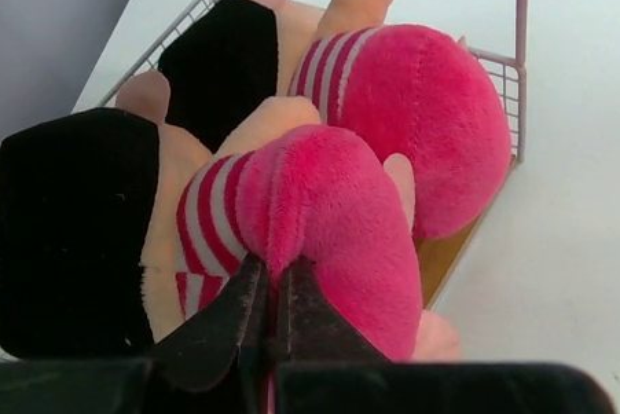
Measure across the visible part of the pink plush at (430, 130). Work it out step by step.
Real size ≈ 9.0 cm
Endpoints: (345, 33), (491, 199)
Size in the image = √((491 − 345)² + (199 − 33)²) = 221 px
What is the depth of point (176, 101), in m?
0.230
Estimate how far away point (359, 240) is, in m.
0.142
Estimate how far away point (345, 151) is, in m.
0.145
